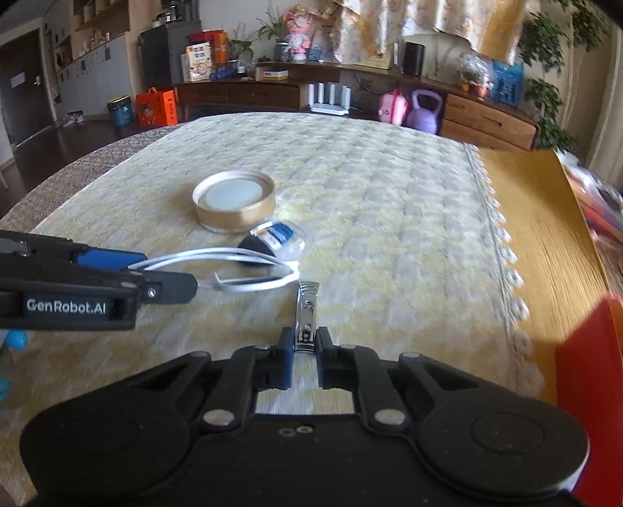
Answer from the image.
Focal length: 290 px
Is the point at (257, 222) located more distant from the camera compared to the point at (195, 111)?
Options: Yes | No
No
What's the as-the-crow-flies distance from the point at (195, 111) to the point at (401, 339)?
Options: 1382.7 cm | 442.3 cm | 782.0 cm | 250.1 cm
250.1 cm
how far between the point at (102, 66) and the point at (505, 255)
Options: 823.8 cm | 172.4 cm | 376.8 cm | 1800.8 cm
376.8 cm
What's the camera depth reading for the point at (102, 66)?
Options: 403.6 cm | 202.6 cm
202.6 cm
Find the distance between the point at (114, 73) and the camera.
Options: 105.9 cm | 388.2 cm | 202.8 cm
202.8 cm
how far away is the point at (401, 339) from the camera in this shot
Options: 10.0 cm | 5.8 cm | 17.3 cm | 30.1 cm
17.3 cm
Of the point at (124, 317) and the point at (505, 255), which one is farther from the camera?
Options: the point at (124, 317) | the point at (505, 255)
the point at (505, 255)
